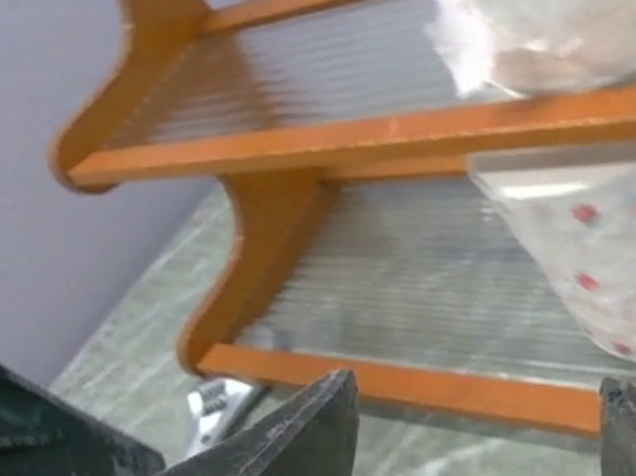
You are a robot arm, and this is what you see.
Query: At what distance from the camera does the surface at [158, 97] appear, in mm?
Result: ~508 mm
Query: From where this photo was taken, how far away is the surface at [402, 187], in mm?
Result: ~573 mm
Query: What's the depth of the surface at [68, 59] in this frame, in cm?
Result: ~74.6 cm
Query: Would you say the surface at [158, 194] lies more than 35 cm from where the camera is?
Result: Yep
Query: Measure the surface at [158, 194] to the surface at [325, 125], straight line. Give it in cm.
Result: ~47.5 cm
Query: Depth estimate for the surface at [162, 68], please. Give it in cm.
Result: ~52.6 cm
